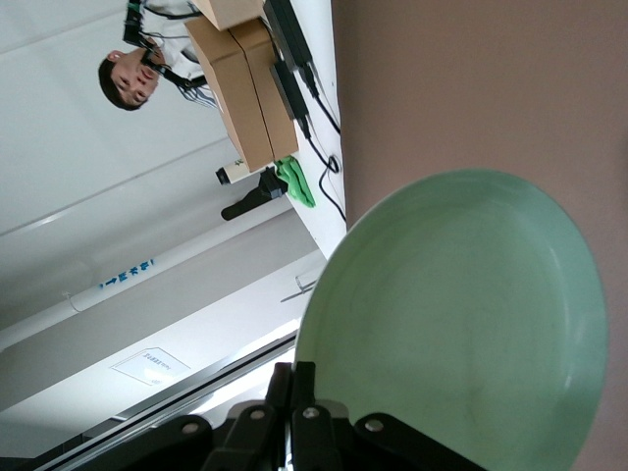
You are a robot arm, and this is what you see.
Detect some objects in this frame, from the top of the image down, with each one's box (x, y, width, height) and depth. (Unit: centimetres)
- black power adapter: [263, 0, 49, 72], 56.2 cm
- brown cardboard box: [185, 17, 113, 155], 69.1 cm
- black power adapter: [271, 60, 39, 77], 72.1 cm
- green cloth: [275, 155, 40, 53], 99.4 cm

